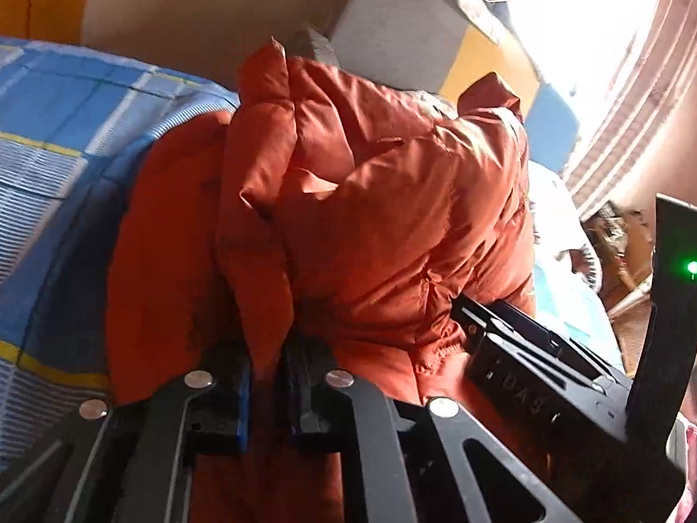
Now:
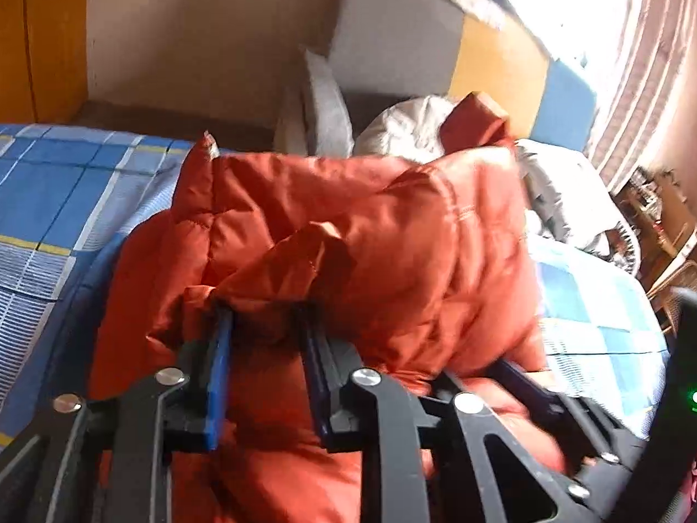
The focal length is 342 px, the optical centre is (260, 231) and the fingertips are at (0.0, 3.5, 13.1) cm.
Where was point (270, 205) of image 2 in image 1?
[343, 108]
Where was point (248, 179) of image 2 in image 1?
[322, 82]
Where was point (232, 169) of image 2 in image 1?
[307, 70]
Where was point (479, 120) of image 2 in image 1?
[499, 94]
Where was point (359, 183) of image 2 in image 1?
[412, 114]
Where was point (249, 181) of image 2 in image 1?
[323, 84]
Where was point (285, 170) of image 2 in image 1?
[353, 84]
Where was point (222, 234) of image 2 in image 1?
[308, 117]
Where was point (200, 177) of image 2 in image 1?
[276, 70]
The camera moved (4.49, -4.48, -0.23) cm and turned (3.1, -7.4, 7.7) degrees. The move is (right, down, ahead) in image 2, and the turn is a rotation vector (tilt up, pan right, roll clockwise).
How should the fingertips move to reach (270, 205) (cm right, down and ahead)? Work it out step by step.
Match in image 1: (343, 108)
Lens distortion: small
Without the rotation = (343, 108) rotated by (-3.1, 7.4, -7.7) degrees = (373, 111)
Shift in x = 373 - 270 = 103 px
Pixels from centre = 373 - 260 = 113 px
Depth = (focal length * move right - pixels from centre * move ahead) / shift = (342 * 4.49 - 113 * (-0.23)) / 103 = (1535.58 - (-25.99)) / 103 = 1561.57 / 103 = 15.2 cm
Right of the camera = (x - centre x) * depth / focal length = (270 - 260) * 15.2 / 342 = 0.4 cm
Down from the camera = (y - centre y) * depth / focal length = (205 - 231) * 15.2 / 342 = -1.2 cm
Offset = (right, down, depth) - fingertips = (0.4, -1.2, 15.2) - (0.0, 3.5, 13.1) = (0.4, -4.7, 2.1) cm
Would closing now pinch that exact spot? no
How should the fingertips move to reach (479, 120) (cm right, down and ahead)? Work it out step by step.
Match in image 1: (499, 94)
Lens distortion: too large to triangulate
Depth by eye: about 18.5 cm
Right of the camera: about 14.6 cm
Down from the camera: about -7.4 cm
Offset = (right, down, depth) - fingertips = (14.6, -7.4, 18.5) - (0.0, 3.5, 13.1) = (14.6, -10.9, 5.4) cm
Would closing now pinch that exact spot? no
